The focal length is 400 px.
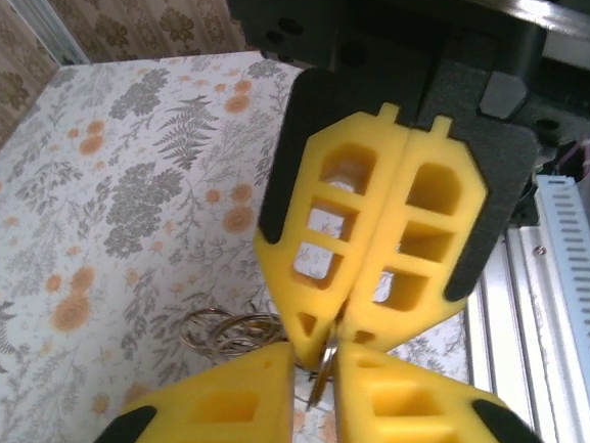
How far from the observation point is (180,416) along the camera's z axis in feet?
0.21

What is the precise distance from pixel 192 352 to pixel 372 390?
379 mm

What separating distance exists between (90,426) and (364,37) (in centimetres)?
44.7

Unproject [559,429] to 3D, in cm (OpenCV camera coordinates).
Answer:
(21.6, 17.0, 32.0)

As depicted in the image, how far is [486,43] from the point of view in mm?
76

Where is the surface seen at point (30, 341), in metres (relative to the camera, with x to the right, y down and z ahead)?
(-0.300, 0.136, 0.458)

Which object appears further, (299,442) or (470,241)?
(299,442)

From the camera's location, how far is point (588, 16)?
0.261 feet

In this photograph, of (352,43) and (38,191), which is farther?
(38,191)

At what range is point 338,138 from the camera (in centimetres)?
8.3

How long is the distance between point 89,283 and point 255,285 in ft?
0.69

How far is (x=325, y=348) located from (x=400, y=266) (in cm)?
2.7

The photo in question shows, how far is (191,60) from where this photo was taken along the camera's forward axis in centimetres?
70.6

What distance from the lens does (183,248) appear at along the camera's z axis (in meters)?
0.49

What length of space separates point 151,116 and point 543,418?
24.92 inches

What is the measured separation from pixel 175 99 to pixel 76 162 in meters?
0.18

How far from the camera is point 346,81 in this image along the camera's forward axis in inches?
3.21

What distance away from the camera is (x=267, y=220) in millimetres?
89

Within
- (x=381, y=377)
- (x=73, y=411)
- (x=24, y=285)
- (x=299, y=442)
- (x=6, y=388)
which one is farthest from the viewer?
(x=24, y=285)

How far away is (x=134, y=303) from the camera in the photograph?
0.46 metres

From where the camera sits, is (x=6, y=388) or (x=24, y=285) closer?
(x=6, y=388)

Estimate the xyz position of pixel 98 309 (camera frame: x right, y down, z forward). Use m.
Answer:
(-0.226, 0.101, 0.463)

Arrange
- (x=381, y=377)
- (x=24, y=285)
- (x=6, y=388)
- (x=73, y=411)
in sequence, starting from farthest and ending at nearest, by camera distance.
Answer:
(x=24, y=285), (x=6, y=388), (x=73, y=411), (x=381, y=377)
